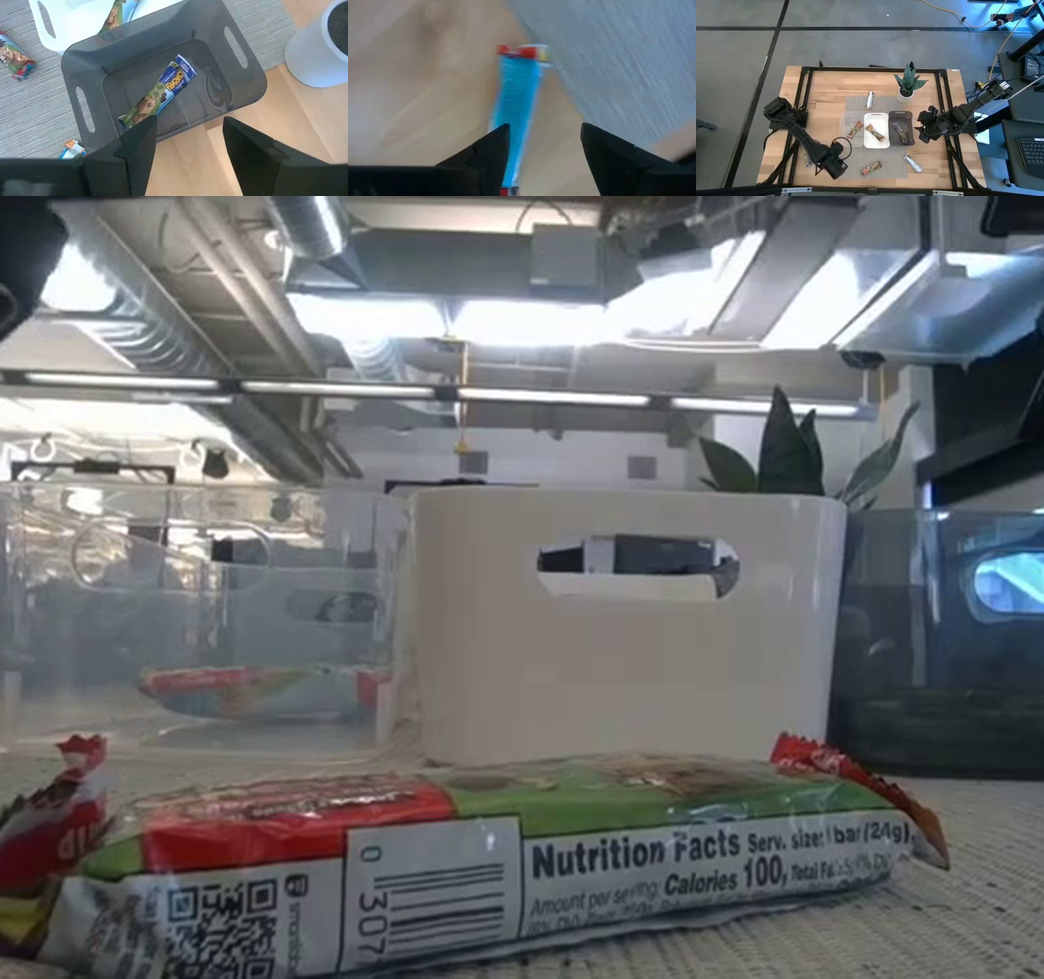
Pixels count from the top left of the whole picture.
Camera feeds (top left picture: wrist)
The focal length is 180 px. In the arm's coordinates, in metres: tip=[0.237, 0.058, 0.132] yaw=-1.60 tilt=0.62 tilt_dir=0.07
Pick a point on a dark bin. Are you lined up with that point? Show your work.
Dark bin: pixel (187, 102)
Going straight down, the gripper lands at: (188, 138)
Offset right in the picture ≈ 0.001 m
Offset up in the picture ≈ 0.050 m
Picture right, in the arm's axes = (cos(yaw), sin(yaw)) = (cos(-1.60), sin(-1.60)) = (-0.029, -1.000)
Picture up, in the arm's axes = (-sin(yaw), cos(yaw)) = (1.000, -0.029)
Move = offset right × picture right + offset up × picture up = 0.001 × (-0.029, -1.000) + 0.050 × (1.000, -0.029) = (0.050, -0.002) m
New position = tip + move = (0.237, 0.058) + (0.050, -0.002) = (0.287, 0.056) m
Length of the move = √(0.050² + (-0.002)²) = 0.050 m
Lined up (within 0.02 m)? 0.050 ≥ 0.02, so no
